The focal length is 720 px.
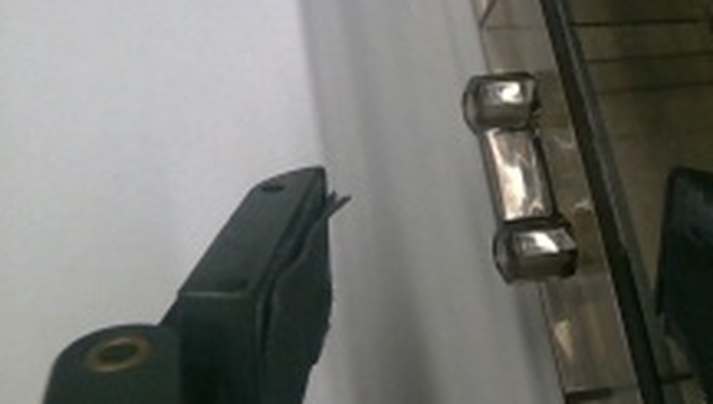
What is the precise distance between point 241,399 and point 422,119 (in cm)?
12.1

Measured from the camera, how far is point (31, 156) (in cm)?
16.2

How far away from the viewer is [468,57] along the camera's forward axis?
0.594 feet

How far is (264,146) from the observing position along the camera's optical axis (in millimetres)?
167

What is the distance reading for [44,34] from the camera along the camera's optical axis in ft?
0.560

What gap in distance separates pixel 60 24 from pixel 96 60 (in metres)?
0.013

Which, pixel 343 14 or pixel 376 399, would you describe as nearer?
pixel 376 399

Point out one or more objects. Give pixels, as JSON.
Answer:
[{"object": "small clear drawer handle", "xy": [517, 182]}]

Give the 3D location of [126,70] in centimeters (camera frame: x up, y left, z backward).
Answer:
(3.0, 5.2, -17.0)

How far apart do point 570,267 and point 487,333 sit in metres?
0.061

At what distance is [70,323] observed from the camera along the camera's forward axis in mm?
151

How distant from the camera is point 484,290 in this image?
0.531 ft

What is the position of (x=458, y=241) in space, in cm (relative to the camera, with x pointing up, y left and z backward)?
(-0.9, -2.4, -16.5)

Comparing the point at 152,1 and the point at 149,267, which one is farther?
the point at 152,1

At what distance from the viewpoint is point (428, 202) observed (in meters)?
0.167

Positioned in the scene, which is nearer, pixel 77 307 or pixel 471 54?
pixel 77 307

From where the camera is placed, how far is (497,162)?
106 mm

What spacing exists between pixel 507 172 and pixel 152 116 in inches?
3.68
